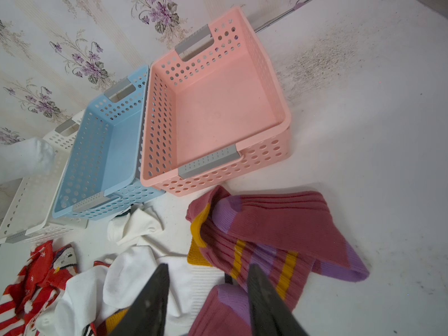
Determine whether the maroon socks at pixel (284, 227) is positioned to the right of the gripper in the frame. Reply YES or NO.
YES
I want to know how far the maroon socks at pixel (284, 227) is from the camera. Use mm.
204
